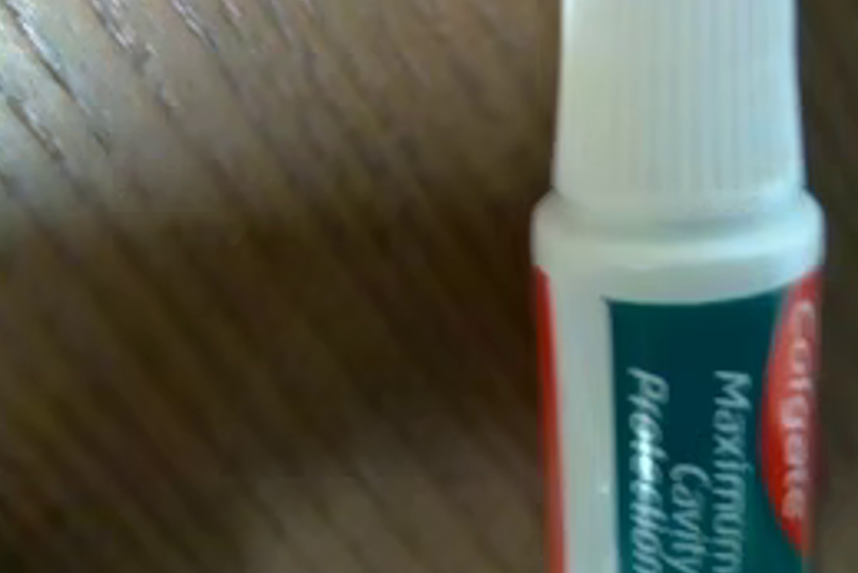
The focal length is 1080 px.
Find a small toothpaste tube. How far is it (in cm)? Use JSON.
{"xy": [677, 220], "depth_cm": 7.9}
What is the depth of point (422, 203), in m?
0.10
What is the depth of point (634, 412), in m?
0.08
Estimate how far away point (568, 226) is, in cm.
8.2
